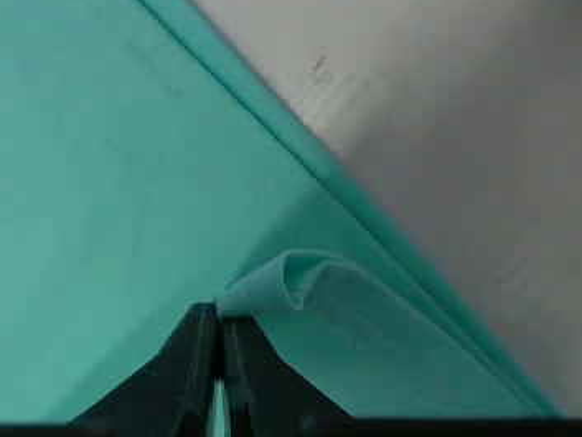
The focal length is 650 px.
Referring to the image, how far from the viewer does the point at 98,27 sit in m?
0.167

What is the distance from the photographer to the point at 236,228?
0.557 ft

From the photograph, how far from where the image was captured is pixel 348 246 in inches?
6.55

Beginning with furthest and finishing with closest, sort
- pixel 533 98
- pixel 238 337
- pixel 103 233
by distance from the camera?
pixel 103 233 > pixel 533 98 > pixel 238 337

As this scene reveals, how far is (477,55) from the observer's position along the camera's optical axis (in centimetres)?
15.5

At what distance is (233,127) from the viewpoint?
166 mm

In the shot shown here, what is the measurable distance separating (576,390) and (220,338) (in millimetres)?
91

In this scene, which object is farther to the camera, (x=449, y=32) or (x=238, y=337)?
(x=449, y=32)

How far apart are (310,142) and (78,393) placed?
100 millimetres

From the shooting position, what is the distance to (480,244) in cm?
16.2

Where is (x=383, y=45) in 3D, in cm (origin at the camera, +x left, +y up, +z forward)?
(-2.2, 4.1, 15.8)

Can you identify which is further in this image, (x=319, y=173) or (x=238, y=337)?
(x=319, y=173)

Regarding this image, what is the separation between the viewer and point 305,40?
0.524 ft

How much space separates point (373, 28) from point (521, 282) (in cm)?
7.0

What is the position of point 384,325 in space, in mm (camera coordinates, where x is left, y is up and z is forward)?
(-23, -27, 164)

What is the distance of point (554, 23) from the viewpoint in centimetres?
15.2

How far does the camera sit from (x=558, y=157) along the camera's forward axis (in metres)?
0.156

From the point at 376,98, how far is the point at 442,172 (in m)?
0.024

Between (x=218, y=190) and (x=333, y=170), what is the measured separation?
0.099 feet

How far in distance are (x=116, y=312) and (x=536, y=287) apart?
0.110m

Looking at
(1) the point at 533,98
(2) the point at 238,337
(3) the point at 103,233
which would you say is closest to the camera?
(2) the point at 238,337

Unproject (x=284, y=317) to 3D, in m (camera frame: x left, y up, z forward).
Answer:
(0.002, -0.025, 0.167)

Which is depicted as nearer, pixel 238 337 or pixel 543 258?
pixel 238 337
